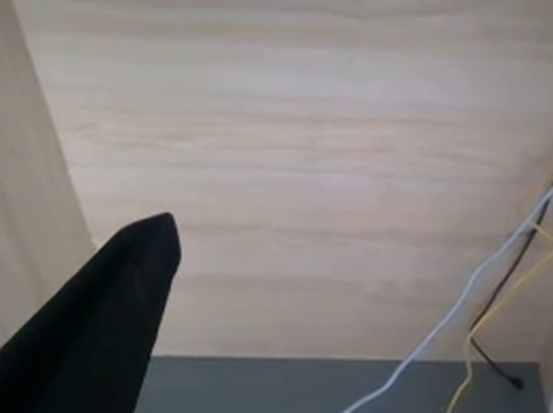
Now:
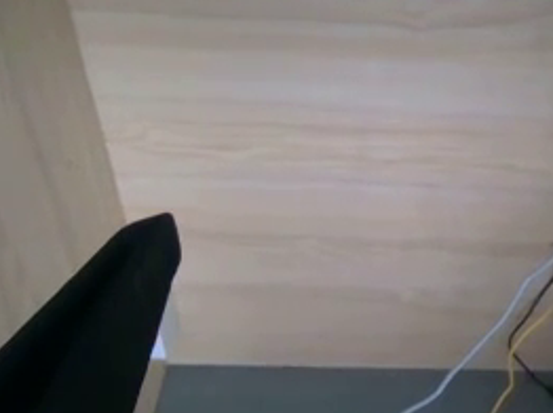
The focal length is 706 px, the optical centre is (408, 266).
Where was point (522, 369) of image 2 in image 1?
[483, 360]
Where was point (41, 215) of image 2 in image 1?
out of view
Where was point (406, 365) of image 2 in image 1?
[369, 356]
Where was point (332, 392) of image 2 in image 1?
[294, 383]
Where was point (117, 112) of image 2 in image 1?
[65, 101]
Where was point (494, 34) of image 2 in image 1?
[439, 23]
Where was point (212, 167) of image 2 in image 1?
[163, 156]
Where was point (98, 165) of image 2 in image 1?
[46, 153]
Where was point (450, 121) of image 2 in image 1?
[400, 110]
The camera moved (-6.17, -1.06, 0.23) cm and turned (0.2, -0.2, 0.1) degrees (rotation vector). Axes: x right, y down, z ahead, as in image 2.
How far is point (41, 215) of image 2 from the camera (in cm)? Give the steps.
Same point in image 1: out of view, so can't triangulate
Estimated depth: about 70.7 cm
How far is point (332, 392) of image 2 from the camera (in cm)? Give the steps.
Same point in image 1: (294, 383)
Lens distortion: small
Corrected for the turn = (294, 383) rotated by (-0.2, 0.2, -0.1) degrees = (297, 386)
Disparity in x = 297 - 332 = -35 px
Pixels from centre = 297 - 408 = -111 px
Depth = (focal length * move right - pixels from centre * move ahead) / disparity = (706 * (-6.17) - (-111) * 0.23) / (-35) = (-4356.02 - (-25.53)) / (-35) = -4330.49 / (-35) = 123.7 cm
